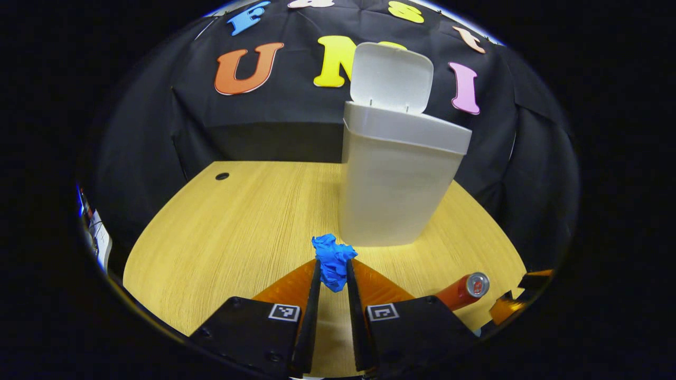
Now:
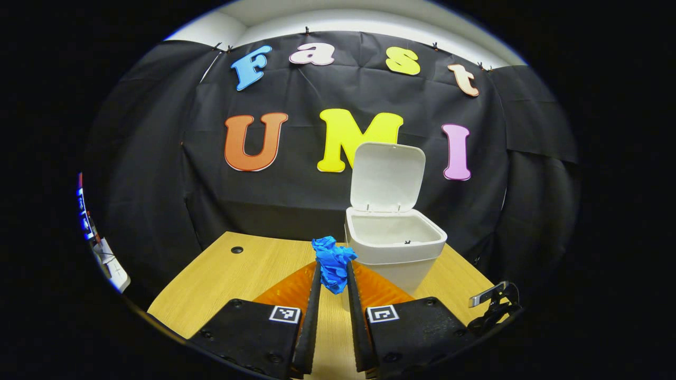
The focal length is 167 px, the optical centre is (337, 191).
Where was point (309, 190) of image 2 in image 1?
[304, 107]
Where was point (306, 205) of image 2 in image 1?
[300, 123]
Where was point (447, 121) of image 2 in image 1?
[454, 61]
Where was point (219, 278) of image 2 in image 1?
[199, 207]
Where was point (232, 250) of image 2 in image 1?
[217, 177]
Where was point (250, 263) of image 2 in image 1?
[234, 187]
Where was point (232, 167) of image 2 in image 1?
[221, 93]
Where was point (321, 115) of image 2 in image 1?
[319, 40]
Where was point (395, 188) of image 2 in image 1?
[401, 92]
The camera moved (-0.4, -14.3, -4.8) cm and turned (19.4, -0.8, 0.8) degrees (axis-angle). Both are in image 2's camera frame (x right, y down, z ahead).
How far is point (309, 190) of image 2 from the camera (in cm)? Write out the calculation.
In image 1: (304, 107)
Lens distortion: too large to triangulate
Estimated depth ≈ 65.4 cm
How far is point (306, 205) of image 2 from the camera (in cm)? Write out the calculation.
In image 1: (300, 123)
Lens distortion: too large to triangulate
Estimated depth ≈ 66.0 cm
